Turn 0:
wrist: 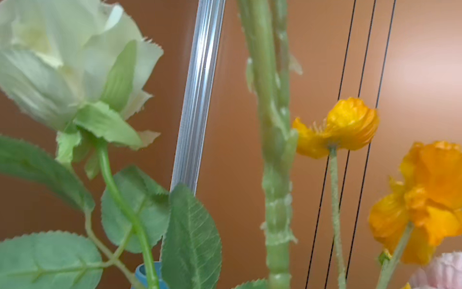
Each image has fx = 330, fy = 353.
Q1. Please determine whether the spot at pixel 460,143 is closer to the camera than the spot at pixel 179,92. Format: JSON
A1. {"result": true}

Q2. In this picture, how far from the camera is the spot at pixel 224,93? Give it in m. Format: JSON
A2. {"result_m": 0.776}

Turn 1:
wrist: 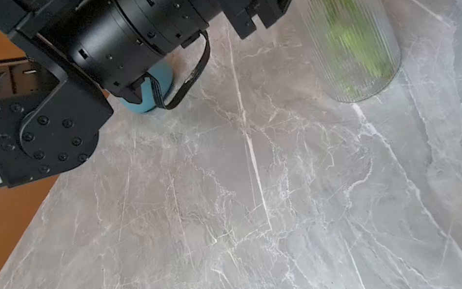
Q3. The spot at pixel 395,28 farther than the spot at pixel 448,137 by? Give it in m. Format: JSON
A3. {"result_m": 0.096}

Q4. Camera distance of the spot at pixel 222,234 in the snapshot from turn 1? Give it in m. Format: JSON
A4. {"result_m": 0.359}

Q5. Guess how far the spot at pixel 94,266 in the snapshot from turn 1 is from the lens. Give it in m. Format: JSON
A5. {"result_m": 0.470}

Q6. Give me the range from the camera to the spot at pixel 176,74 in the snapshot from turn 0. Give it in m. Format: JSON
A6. {"result_m": 0.768}

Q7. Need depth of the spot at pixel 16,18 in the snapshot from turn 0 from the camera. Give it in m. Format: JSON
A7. {"result_m": 0.156}

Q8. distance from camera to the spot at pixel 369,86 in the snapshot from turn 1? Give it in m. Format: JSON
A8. {"result_m": 0.319}

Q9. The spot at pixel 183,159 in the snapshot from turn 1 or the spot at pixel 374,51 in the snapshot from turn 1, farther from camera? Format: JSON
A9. {"result": "spot at pixel 183,159 in the snapshot from turn 1"}

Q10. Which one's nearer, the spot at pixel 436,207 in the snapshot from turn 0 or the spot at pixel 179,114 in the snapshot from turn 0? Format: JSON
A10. {"result": "spot at pixel 436,207 in the snapshot from turn 0"}

